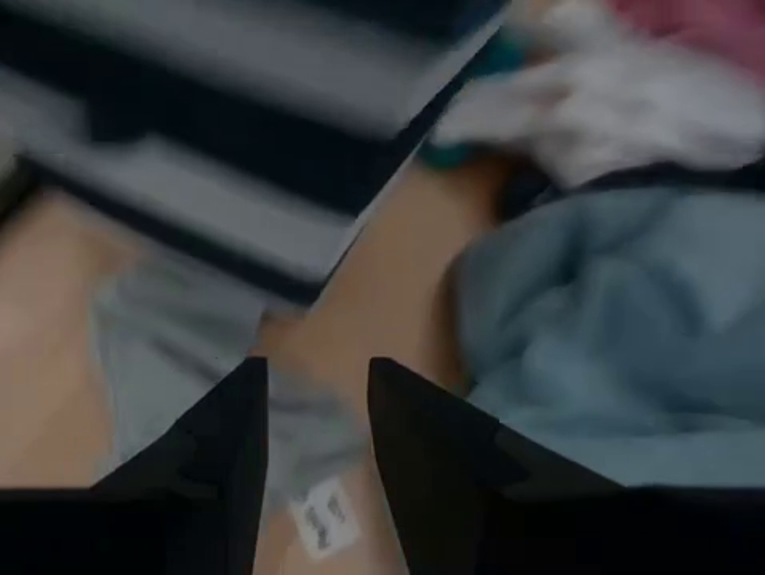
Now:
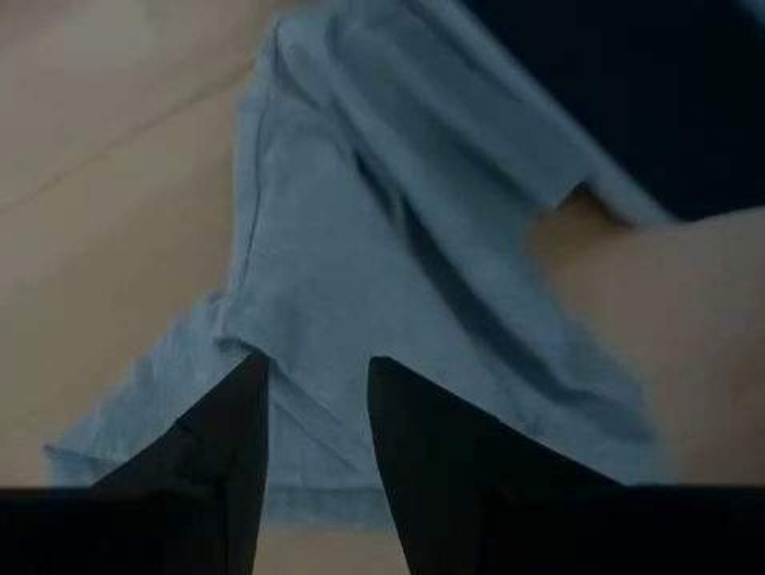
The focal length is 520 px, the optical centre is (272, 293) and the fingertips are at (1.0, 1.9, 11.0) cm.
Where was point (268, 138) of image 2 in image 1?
[106, 348]
